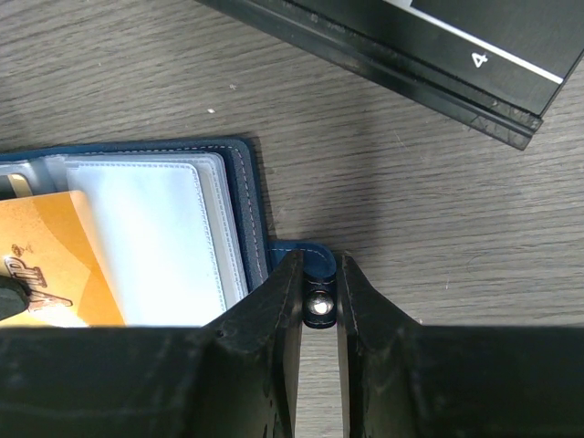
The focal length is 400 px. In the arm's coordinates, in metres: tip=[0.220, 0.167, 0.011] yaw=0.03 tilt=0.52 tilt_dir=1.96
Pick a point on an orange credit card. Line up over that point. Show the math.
Orange credit card: at (31, 241)
Where the gripper would land: (319, 265)
Offset right in the image ≈ -0.109 m
Offset up in the image ≈ 0.008 m
Image right, in the arm's axes = (cos(yaw), sin(yaw)) = (cos(0.03), sin(0.03)) = (1.000, 0.030)
Image up, in the arm's axes = (-sin(yaw), cos(yaw)) = (-0.030, 1.000)
Move = offset right × image right + offset up × image up = -0.109 × (1.000, 0.030) + 0.008 × (-0.030, 1.000) = (-0.109, 0.005) m
Goal = tip + move = (0.220, 0.167) + (-0.109, 0.005) = (0.111, 0.172) m
Distance to move = √((-0.109)² + 0.005²) = 0.109 m
Lined up before the move (within 0.02 m)? 0.109 ≥ 0.02, so no
